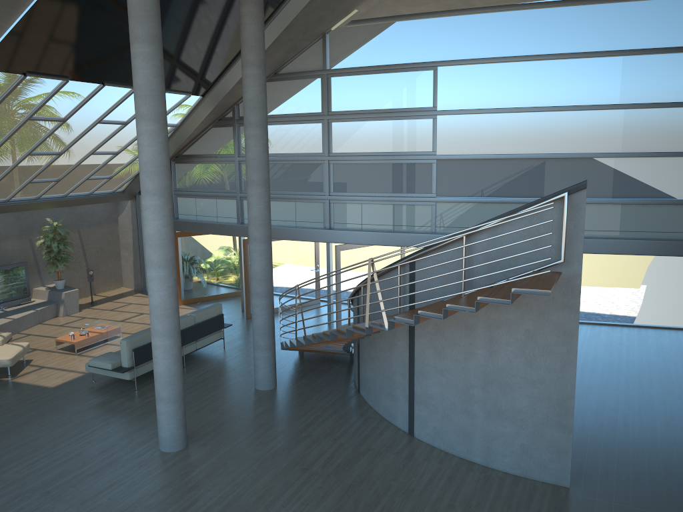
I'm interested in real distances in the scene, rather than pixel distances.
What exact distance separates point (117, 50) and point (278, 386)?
620cm

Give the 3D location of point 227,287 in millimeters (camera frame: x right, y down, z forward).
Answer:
(-3191, 889, 16595)

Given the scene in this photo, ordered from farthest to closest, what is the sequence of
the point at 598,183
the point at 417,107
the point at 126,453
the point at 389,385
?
the point at 417,107, the point at 598,183, the point at 389,385, the point at 126,453

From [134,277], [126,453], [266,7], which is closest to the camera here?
[126,453]

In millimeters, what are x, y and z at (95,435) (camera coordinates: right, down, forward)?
(-3562, 2589, 8550)

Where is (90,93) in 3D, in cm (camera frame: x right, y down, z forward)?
(-447, -290, 1053)

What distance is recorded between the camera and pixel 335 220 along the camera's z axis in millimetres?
13444

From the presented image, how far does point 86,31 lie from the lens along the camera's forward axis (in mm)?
8777

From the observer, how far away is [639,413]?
8.99 meters

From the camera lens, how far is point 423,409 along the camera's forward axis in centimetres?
813

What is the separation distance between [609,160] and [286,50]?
697 cm

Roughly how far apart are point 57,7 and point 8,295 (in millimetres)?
8778

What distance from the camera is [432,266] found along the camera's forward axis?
20.0ft

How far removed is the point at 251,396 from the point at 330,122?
6.34 meters

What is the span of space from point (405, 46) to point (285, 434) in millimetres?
8086

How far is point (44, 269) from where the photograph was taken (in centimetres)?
1563

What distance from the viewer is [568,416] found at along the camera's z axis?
6904 millimetres

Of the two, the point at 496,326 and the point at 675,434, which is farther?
the point at 675,434

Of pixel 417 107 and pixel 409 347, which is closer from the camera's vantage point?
pixel 409 347

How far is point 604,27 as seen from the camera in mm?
10985

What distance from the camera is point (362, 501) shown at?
6825 millimetres

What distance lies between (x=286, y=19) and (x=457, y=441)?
8107 mm
